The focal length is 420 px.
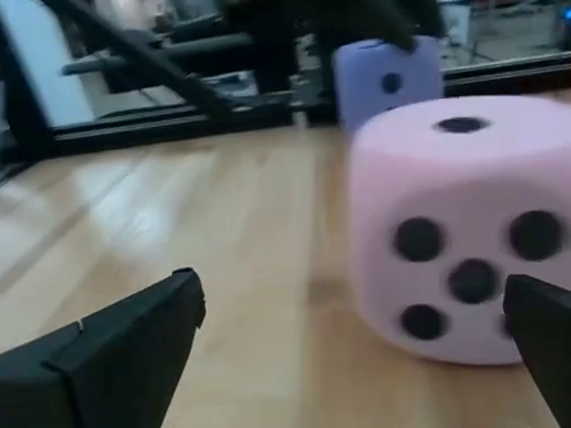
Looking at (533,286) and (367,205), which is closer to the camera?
(533,286)

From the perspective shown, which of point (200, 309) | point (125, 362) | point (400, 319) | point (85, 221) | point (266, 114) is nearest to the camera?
point (125, 362)

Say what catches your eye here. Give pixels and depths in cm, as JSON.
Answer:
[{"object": "purple die", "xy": [386, 78], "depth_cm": 32.5}]

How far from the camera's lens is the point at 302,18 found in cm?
25.9

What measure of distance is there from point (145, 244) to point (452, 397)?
0.682 ft

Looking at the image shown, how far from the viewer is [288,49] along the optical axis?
0.81m

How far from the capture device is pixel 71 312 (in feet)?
0.75

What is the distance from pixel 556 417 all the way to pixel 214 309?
0.502ft

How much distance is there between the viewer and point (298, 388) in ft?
0.51

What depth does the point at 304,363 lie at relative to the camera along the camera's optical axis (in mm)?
167

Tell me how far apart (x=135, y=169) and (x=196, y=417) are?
1.011 feet

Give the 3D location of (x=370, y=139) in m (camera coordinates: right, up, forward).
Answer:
(0.030, 0.026, 0.143)

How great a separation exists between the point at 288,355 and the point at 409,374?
4.9cm

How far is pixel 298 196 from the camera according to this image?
0.30m

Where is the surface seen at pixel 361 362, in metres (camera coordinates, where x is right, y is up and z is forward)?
(0.030, -0.058, 0.162)

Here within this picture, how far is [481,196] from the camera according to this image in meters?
0.11

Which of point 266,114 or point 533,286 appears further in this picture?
point 266,114

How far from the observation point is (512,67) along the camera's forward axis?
1.461 ft
